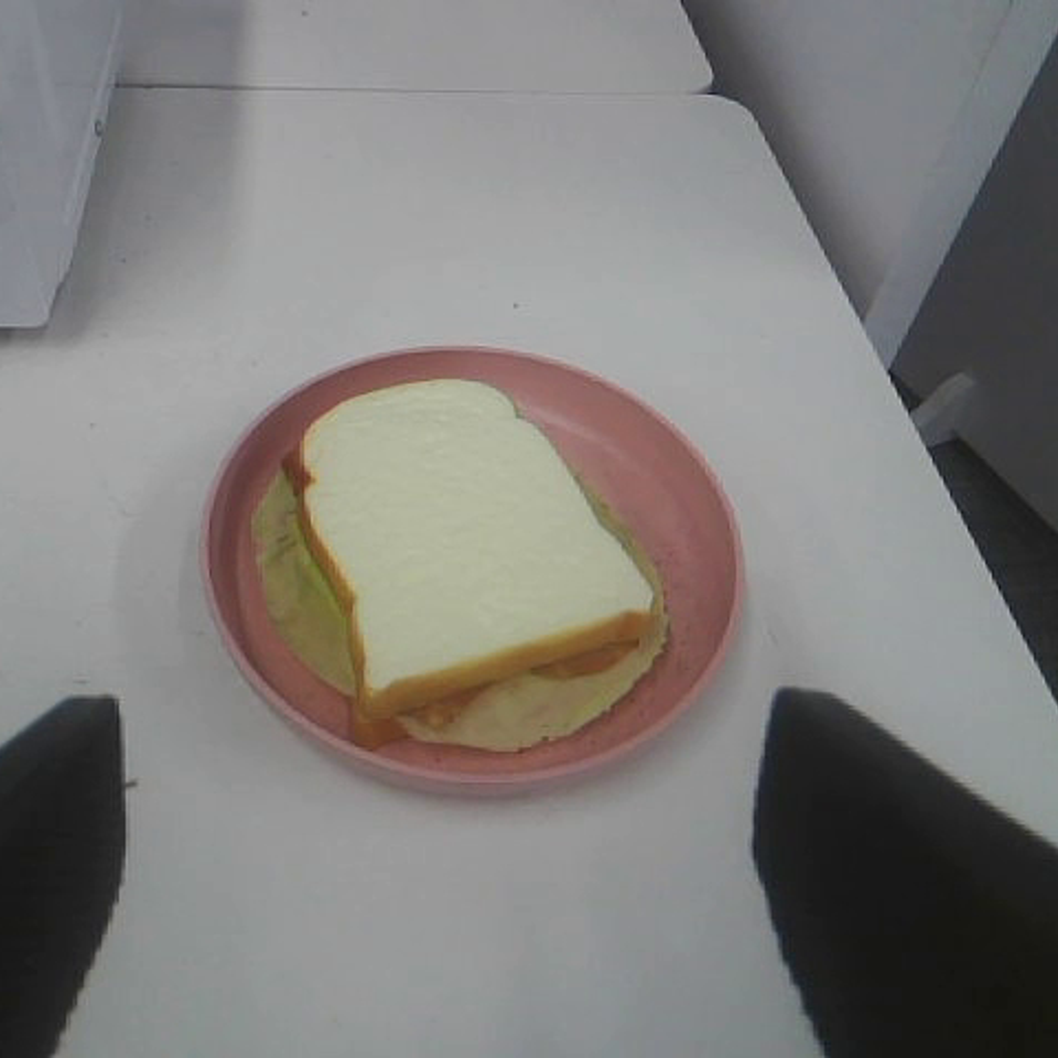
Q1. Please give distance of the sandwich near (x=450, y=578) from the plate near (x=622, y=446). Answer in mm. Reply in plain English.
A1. About 129 millimeters, straight-line.

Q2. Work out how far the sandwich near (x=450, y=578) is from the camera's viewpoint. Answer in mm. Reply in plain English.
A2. The depth is 381 millimeters.

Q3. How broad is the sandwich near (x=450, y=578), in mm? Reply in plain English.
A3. I'd put it at 120 millimeters.

